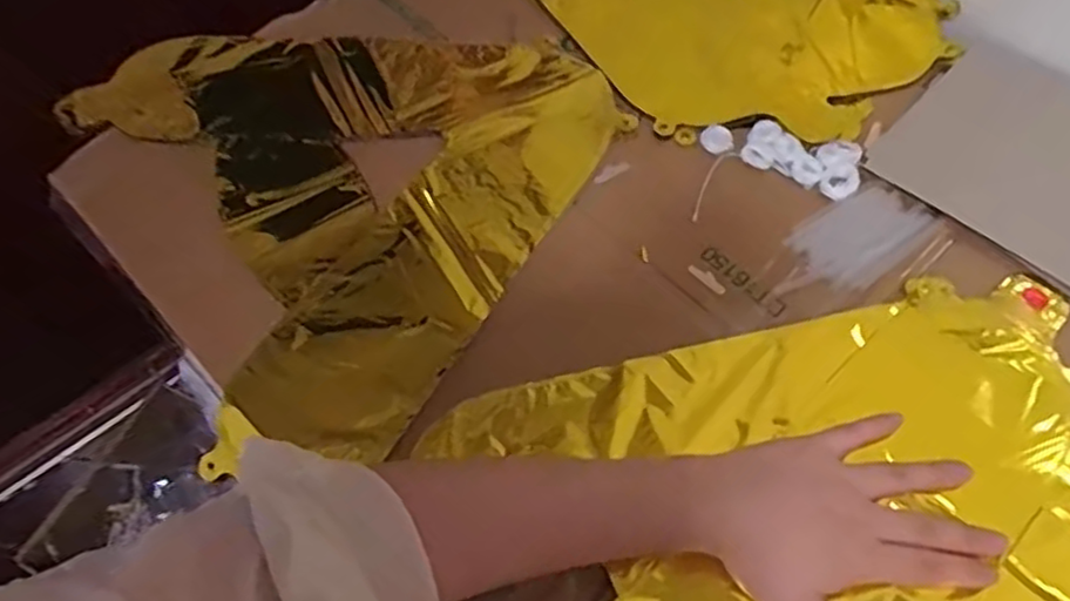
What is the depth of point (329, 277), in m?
0.521
